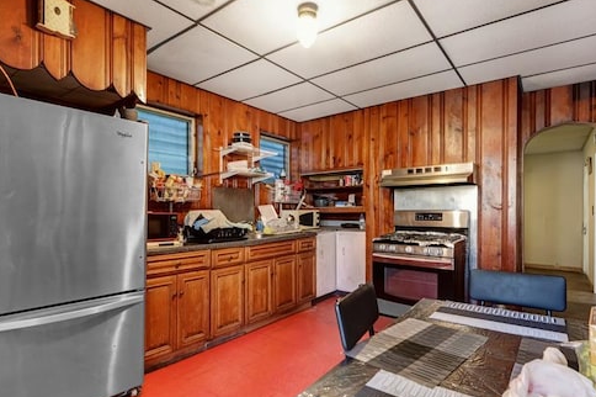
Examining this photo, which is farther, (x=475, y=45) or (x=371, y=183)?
(x=371, y=183)

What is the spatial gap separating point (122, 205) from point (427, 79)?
3.02 m

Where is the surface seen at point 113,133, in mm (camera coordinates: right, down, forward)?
(-1124, -391, 2066)

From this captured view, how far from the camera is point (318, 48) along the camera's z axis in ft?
9.08

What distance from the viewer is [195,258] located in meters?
2.72

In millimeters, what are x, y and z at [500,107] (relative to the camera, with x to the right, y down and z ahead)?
(2080, -921, 3355)

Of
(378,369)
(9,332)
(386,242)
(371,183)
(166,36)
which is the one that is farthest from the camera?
(371,183)

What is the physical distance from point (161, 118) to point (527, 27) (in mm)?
3279

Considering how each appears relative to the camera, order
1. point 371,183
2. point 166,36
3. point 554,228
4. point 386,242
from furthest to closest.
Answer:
point 554,228, point 371,183, point 386,242, point 166,36

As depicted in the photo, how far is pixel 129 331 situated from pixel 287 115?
135 inches

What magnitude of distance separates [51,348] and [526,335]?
2.30 meters

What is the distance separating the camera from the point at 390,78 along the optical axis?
3366mm

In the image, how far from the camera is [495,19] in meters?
2.29

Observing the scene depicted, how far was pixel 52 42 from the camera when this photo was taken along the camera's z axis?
2015 mm

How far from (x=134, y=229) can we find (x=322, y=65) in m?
2.14

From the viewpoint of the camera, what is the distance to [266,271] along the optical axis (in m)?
3.37

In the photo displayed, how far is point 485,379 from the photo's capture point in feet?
2.94

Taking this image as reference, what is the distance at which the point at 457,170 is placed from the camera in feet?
11.2

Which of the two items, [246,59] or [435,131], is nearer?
[246,59]

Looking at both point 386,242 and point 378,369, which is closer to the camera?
point 378,369

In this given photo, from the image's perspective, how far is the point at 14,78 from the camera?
2169 mm

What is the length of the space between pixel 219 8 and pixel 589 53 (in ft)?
9.91

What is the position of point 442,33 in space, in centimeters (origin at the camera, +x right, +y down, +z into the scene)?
(109, -123, 250)
